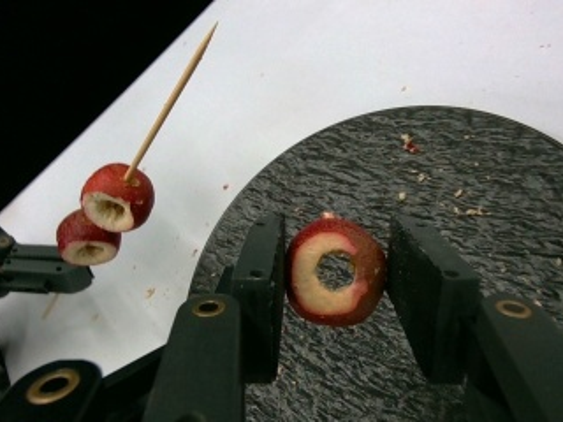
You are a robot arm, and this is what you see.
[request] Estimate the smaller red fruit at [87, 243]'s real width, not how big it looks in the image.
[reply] About 30 millimeters, judging by the image.
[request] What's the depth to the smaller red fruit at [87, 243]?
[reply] Close to 187 millimeters.
